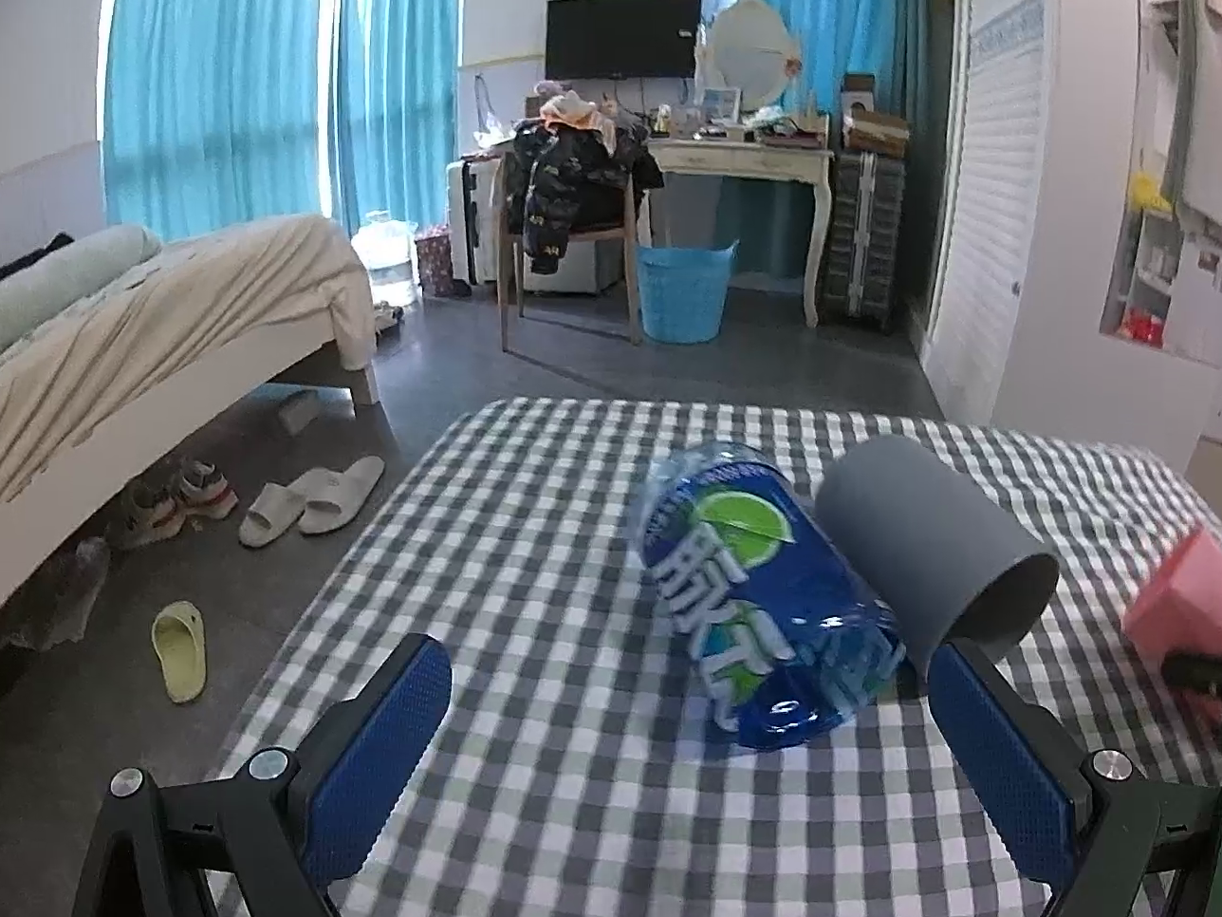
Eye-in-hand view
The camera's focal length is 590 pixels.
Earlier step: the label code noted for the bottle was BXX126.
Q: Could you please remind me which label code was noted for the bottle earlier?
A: The label code noted for the bottle was BXX126.
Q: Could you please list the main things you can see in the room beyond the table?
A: Bed, curtains, chair with clothes, desk, mirror, screen, basket, suitcase, shoes.
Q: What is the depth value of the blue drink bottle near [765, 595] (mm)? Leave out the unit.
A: 173
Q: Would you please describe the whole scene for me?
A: A gripper with two open jaws is positioned over a table with a checked cloth, where a bottle and a grey cylinder lie on their sides and a pink object sits at the right edge. Behind the table is a lived-in bedroom with a bed on the left, shoes on the floor, and a cluttered desk and chair at the back. Bright light comes through the curtains.
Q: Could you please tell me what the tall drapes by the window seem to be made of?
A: They seem to be made of fabric.
